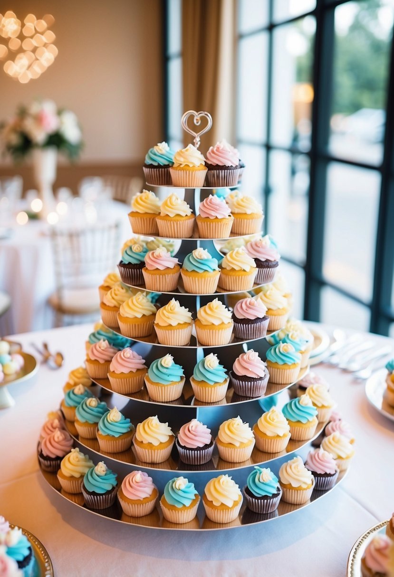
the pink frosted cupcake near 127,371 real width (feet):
0.2
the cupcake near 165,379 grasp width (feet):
0.2
